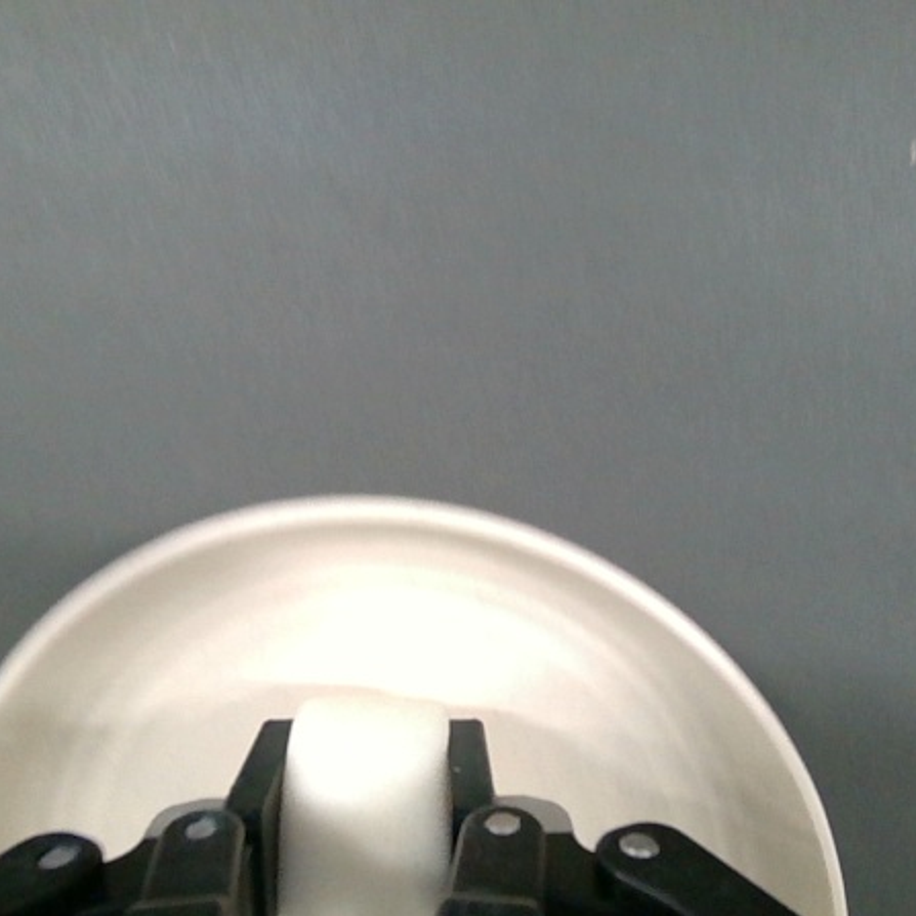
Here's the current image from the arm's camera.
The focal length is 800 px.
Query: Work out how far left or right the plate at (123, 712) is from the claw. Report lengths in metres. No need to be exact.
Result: Something like 0.06 metres to the left.
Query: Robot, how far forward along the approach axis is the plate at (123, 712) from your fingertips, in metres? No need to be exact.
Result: About 0.02 metres, forward only.
